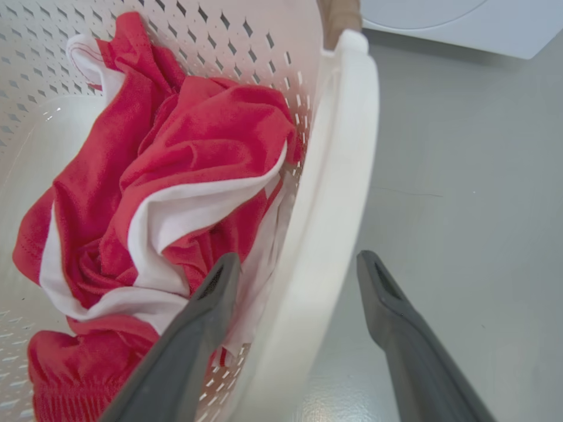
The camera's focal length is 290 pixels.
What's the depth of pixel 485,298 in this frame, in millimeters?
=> 172 millimeters.
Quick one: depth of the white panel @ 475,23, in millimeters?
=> 194 millimeters.
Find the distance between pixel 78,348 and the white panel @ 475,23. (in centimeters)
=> 29.7 centimeters.
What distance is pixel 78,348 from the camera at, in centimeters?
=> 12.7 centimeters.
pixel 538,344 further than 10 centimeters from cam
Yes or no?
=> Yes.
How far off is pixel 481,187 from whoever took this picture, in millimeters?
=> 192 millimeters.
